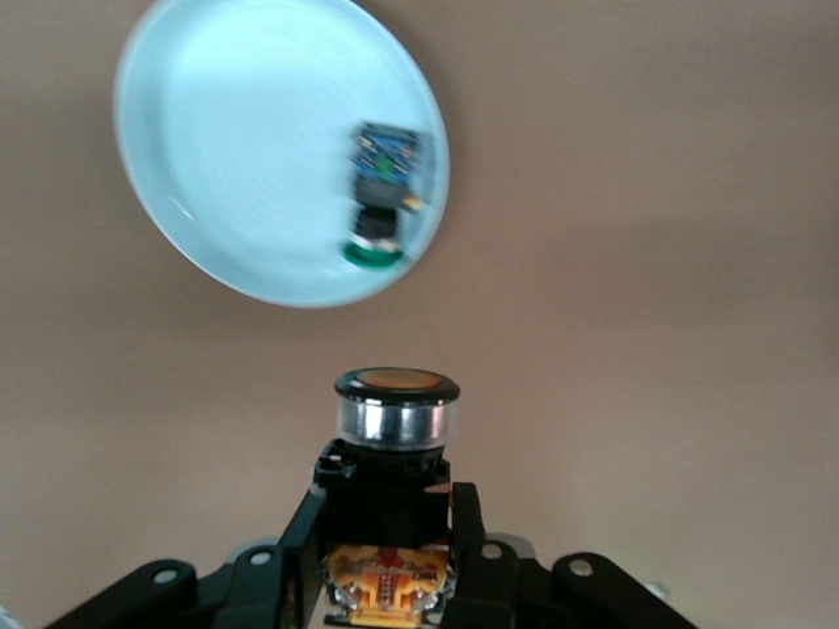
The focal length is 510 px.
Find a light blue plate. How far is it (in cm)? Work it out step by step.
Location: (243, 98)
Edge pixels: (121, 153), (447, 153)
Span in the image = 447 − 121 = 326 px
Physical span ≈ 18.7 cm
Depth = focal length × physical span ÷ span in the image = 510 × 18.7 ÷ 326 = 29.3 cm
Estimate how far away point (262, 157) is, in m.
0.303
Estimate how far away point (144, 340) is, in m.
0.385
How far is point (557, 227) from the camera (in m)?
0.319
